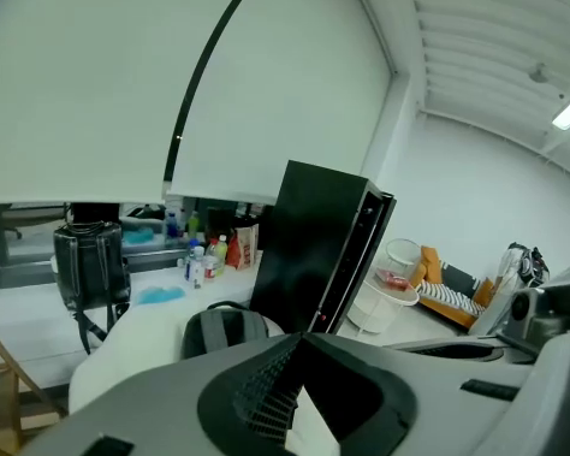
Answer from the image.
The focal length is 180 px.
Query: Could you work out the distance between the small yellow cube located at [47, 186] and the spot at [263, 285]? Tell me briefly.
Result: There isn't a small yellow cube in this view.
